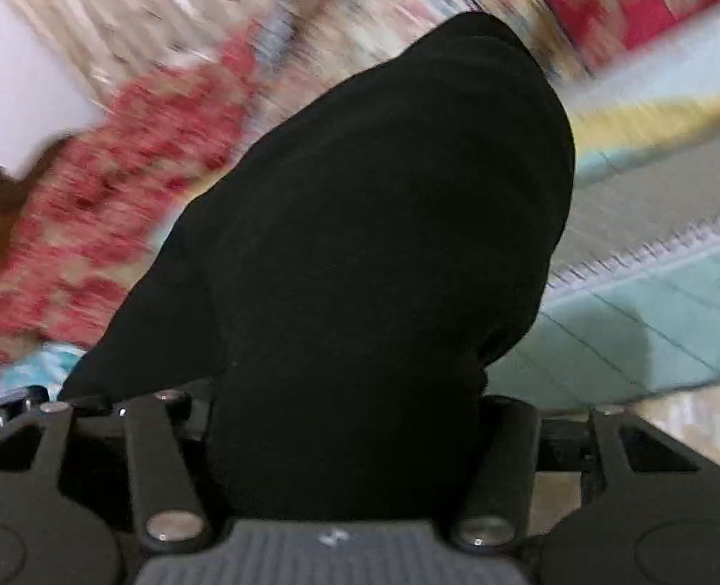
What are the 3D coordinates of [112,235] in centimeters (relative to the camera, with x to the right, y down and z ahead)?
(-41.9, -9.2, 81.8)

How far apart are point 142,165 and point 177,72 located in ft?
0.770

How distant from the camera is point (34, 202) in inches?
40.11

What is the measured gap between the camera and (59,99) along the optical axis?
123.5 centimetres

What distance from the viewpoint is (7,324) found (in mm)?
835

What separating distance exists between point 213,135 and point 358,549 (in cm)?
86.4

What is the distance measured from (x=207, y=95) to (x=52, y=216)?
0.431 m

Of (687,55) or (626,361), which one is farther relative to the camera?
(687,55)

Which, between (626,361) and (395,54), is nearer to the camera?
(626,361)

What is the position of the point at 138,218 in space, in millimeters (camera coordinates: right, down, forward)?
(-370, -121, 822)

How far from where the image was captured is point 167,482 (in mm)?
65

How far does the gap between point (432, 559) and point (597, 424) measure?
0.044 metres

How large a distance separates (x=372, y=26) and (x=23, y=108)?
117.9cm

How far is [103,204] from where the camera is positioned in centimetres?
88.6

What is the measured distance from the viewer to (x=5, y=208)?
1012mm

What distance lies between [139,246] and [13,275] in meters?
0.385

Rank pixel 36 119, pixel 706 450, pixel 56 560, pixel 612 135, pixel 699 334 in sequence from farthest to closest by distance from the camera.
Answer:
pixel 36 119, pixel 612 135, pixel 699 334, pixel 706 450, pixel 56 560

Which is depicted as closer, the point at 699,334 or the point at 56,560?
the point at 56,560

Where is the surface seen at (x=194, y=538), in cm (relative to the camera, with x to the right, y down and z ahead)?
(-1.9, 3.0, 5.6)

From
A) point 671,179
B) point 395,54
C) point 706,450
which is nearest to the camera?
point 706,450

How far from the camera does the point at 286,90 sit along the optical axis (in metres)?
0.609

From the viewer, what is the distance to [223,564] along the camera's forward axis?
5.1 centimetres

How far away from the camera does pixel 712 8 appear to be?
28.2cm
